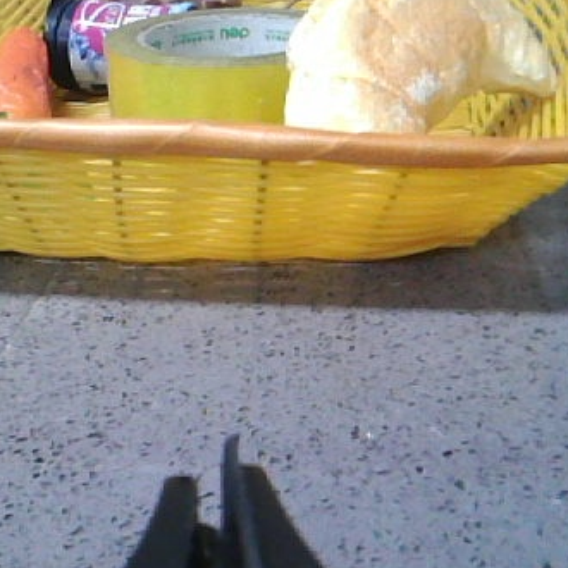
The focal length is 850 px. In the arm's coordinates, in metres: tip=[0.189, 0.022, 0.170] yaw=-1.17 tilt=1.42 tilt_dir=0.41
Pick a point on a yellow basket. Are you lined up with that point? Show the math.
Yellow basket: pixel (172, 198)
Going straight down, the gripper lands: below the picture
Error right in the picture ≈ -0.014 m
Error up in the picture ≈ 0.175 m
Picture right, in the arm's axes = (cos(yaw), sin(yaw)) = (cos(-1.17), sin(-1.17)) = (0.390, -0.921)
Picture up, in the arm's axes = (-sin(yaw), cos(yaw)) = (0.921, 0.390)
Move = error right * picture right + error up * picture up = -0.014 * (0.390, -0.921) + 0.175 * (0.921, 0.390) = (0.156, 0.081) m
Target = tip + move = (0.189, 0.022) + (0.156, 0.081) = (0.345, 0.103) m
Length of the move = sqrt(0.156^2 + 0.081^2) = 0.176 m
Lined up (within 0.02 m)? 0.176 >= 0.02, so no
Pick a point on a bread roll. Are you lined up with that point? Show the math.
Bread roll: pixel (413, 50)
Going straight down, the gripper lands: below the picture
Error right in the picture ≈ 0.069 m
Error up in the picture ≈ 0.198 m
Picture right, in the arm's axes = (cos(yaw), sin(yaw)) = (cos(-1.17), sin(-1.17)) = (0.390, -0.921)
Picture up, in the arm's axes = (-sin(yaw), cos(yaw)) = (0.921, 0.390)
Move = error right * picture right + error up * picture up = 0.069 * (0.390, -0.921) + 0.198 * (0.921, 0.390) = (0.209, 0.014) m
Target = tip + move = (0.189, 0.022) + (0.209, 0.014) = (0.398, 0.036) m
Length of the move = sqrt(0.209^2 + 0.014^2) = 0.209 m
Lined up (within 0.02 m)? 0.209 >= 0.02, so no
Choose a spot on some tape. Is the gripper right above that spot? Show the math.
Tape: pixel (198, 67)
Going straight down, the gripper lands: below the picture
Error right in the picture ≈ -0.003 m
Error up in the picture ≈ 0.239 m
Picture right, in the arm's axes = (cos(yaw), sin(yaw)) = (cos(-1.17), sin(-1.17)) = (0.390, -0.921)
Picture up, in the arm's axes = (-sin(yaw), cos(yaw)) = (0.921, 0.390)
Move = error right * picture right + error up * picture up = -0.003 * (0.390, -0.921) + 0.239 * (0.921, 0.390) = (0.219, 0.096) m
Target = tip + move = (0.189, 0.022) + (0.219, 0.096) = (0.408, 0.118) m
Length of the move = sqrt(0.219^2 + 0.096^2) = 0.239 m
Lined up (within 0.02 m)? 0.239 >= 0.02, so no
